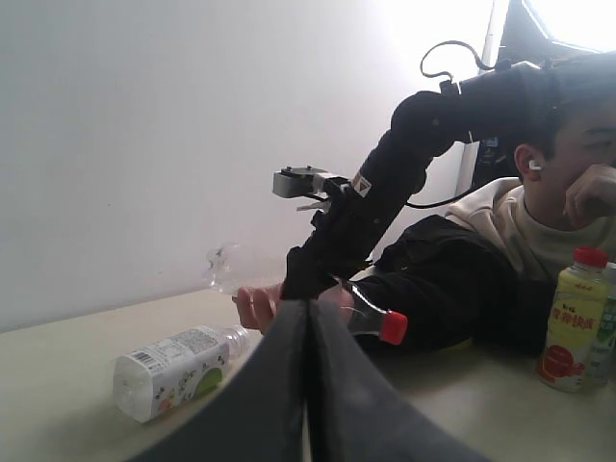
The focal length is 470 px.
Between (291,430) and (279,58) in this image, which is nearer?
(291,430)

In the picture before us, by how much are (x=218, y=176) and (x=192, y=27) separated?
23.7cm

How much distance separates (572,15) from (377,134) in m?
0.850

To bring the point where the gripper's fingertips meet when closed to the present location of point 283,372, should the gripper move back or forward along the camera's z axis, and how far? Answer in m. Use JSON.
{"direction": "back", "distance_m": 0.037}

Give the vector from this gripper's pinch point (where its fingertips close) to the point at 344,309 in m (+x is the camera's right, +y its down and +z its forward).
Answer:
(0.038, 0.072, 0.375)

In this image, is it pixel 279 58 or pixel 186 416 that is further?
pixel 279 58

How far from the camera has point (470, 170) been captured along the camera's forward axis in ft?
4.191

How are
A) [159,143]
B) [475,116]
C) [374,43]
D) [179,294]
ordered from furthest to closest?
[374,43]
[179,294]
[159,143]
[475,116]

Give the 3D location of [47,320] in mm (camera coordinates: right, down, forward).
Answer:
(-361, 156, 669)

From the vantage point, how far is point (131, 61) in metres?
0.648

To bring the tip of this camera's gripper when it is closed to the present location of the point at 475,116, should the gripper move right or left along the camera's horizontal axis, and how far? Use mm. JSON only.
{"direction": "right", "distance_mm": 152}

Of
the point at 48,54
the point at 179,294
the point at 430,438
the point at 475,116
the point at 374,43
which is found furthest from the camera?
the point at 374,43

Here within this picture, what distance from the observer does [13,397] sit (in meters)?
0.500

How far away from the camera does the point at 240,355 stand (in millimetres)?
633

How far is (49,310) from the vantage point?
667 mm

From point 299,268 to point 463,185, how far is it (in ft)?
3.050

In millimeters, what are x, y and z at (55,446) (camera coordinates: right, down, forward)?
(-230, 218, 440)

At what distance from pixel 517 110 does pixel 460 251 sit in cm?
31.0

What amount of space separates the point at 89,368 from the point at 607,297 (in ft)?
2.108

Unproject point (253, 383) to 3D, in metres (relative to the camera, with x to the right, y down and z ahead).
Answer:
(-0.009, 0.029, 0.079)

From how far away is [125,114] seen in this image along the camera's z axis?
2.177 ft

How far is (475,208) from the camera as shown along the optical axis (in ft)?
2.667

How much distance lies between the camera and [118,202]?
693 millimetres

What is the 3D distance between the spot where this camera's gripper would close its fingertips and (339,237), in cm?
35.6

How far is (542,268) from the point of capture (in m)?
0.722

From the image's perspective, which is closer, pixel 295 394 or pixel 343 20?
pixel 295 394

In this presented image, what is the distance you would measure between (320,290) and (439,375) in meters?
0.262
